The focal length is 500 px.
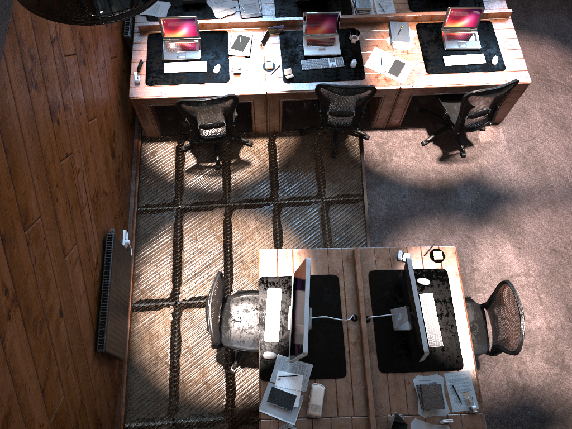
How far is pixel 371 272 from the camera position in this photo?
4252mm

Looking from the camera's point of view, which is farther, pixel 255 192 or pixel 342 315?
pixel 255 192

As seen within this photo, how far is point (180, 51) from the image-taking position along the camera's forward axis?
5.14m

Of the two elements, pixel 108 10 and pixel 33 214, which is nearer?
pixel 108 10

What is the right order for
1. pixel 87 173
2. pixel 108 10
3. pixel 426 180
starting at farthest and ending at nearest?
pixel 426 180
pixel 87 173
pixel 108 10

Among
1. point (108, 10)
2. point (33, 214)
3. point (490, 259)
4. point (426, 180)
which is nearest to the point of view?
point (108, 10)

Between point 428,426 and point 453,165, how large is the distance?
2.91m

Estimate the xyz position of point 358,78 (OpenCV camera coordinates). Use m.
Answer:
(0.75, -1.39, 5.08)

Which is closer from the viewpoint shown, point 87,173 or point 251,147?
point 87,173

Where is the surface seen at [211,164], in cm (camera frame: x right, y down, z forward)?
(-83, -55, 548)

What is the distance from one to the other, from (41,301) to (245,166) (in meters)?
2.88

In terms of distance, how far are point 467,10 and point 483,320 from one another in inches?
125

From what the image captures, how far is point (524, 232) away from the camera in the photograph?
5.23m

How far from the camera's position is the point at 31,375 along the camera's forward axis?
9.39ft

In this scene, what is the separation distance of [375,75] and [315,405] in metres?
3.26

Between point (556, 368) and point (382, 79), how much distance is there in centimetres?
327

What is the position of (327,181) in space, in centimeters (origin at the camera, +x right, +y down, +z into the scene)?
(46, -37, 544)

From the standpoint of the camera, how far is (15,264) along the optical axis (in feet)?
9.01

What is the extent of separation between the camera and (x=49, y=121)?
328 cm

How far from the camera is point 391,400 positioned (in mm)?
3852

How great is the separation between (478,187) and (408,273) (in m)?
2.24

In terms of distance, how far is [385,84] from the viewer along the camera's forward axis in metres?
5.06

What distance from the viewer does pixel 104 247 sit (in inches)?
169
